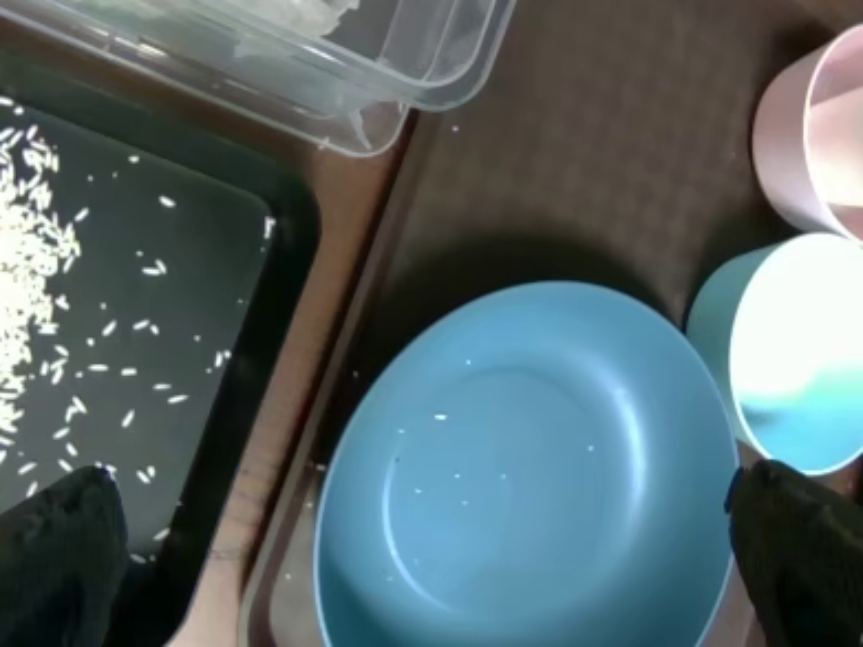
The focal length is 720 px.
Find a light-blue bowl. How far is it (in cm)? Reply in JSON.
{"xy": [793, 323], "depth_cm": 39.4}
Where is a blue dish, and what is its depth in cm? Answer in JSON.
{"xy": [521, 517], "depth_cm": 33.6}
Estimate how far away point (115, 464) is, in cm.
27.4
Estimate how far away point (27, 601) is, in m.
0.073
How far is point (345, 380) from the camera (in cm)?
30.8
